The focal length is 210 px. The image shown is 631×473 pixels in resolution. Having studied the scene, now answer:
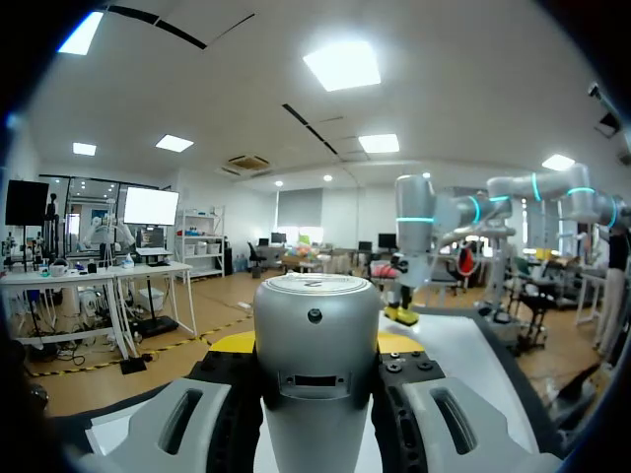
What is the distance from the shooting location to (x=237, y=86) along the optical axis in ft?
5.38

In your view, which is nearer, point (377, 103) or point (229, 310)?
point (377, 103)

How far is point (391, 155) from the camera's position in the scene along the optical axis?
353.6cm

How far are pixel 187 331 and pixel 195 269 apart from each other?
9.603 feet

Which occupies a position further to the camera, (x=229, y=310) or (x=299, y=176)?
(x=299, y=176)

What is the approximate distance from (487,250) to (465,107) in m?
3.78

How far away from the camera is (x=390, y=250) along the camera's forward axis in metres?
4.75

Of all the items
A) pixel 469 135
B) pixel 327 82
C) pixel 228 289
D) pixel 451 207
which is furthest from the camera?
pixel 228 289

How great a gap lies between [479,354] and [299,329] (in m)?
0.56

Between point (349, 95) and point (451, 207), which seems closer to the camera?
point (451, 207)

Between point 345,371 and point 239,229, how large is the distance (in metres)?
5.90

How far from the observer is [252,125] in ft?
8.39

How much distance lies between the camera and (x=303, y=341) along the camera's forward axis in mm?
67

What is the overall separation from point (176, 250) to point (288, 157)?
125.61 inches

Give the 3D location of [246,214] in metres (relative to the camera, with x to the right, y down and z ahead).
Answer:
(-2.101, -0.850, 5.689)

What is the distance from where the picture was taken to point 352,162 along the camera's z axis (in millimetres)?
4017

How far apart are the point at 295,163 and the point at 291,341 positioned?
14.995ft

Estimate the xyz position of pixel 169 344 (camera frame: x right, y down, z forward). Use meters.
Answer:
(-1.443, 0.959, 1.432)

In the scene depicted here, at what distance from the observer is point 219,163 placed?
12.902 feet

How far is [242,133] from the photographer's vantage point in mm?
2764

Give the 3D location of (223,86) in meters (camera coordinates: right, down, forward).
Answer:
(-1.046, -1.702, 1.587)

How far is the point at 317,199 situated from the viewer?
18.477ft

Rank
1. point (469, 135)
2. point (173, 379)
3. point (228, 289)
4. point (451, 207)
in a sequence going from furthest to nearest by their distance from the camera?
1. point (228, 289)
2. point (469, 135)
3. point (173, 379)
4. point (451, 207)
